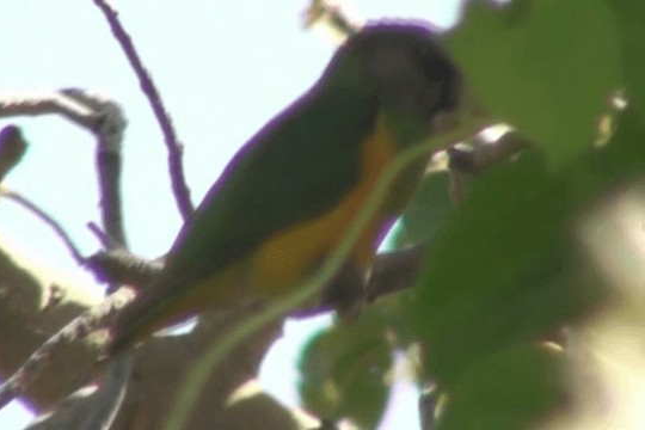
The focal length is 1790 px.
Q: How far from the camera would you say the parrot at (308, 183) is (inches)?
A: 32.3
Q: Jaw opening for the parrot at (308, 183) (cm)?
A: 7.8
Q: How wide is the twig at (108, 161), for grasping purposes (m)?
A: 0.011
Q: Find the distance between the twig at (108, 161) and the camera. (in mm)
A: 782
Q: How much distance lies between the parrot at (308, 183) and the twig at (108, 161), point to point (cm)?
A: 9.7
